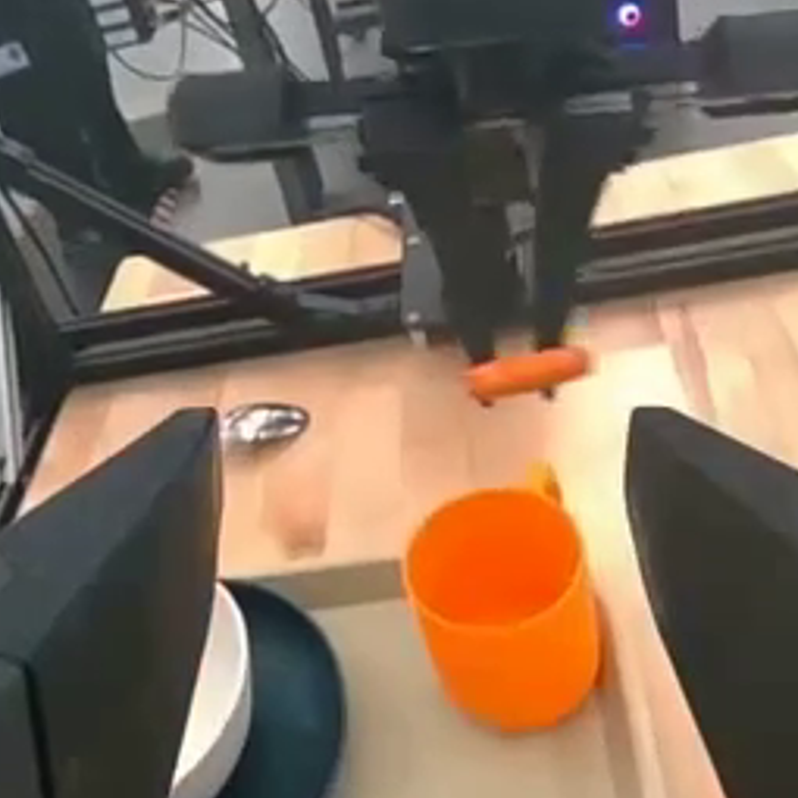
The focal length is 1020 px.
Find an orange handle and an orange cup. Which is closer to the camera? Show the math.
Orange handle: pixel (542, 370), depth ≈ 29.4 cm
Orange cup: pixel (499, 586), depth ≈ 51.9 cm
Depths: 29.4 < 51.9
Closer: orange handle
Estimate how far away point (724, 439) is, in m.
0.098
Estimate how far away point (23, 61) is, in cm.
209.6
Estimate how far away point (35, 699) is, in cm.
5.6
